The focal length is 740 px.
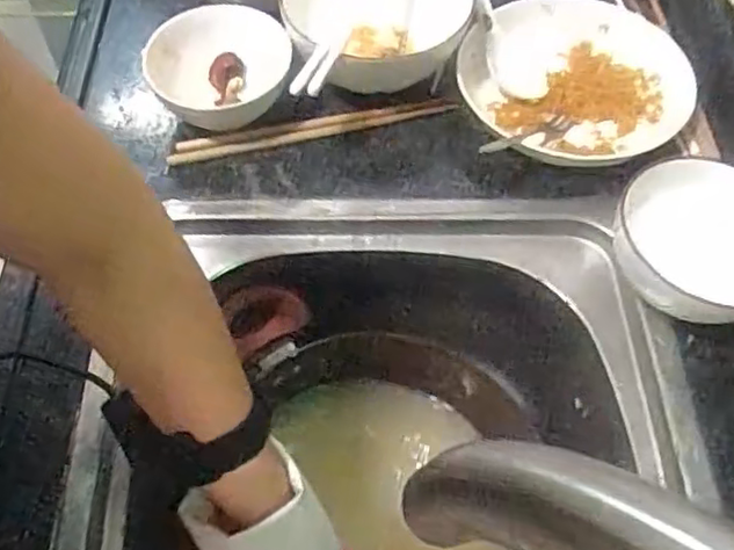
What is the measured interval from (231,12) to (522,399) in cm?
36.4

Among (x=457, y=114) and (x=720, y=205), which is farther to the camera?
(x=457, y=114)

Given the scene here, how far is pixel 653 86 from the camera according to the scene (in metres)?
0.602

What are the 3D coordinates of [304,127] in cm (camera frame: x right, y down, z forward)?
(-5.0, -11.7, 57.7)

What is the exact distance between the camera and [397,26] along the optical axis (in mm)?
638

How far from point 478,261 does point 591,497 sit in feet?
1.326

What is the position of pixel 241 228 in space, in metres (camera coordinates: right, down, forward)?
(-0.093, -0.035, 0.542)

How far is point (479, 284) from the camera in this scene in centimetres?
55.4

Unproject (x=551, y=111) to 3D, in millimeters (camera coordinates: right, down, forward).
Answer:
(141, -127, 585)

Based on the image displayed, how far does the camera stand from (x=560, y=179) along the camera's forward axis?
564mm

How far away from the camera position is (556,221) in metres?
0.553

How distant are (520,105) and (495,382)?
214 mm

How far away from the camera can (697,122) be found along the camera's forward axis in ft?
1.885

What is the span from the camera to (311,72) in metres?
0.501

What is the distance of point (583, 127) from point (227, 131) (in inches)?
10.79

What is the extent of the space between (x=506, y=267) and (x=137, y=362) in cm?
29.0

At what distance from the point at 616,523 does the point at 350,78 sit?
0.461 m

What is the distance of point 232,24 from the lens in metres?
0.555

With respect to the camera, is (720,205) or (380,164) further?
(380,164)

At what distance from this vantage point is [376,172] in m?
0.565
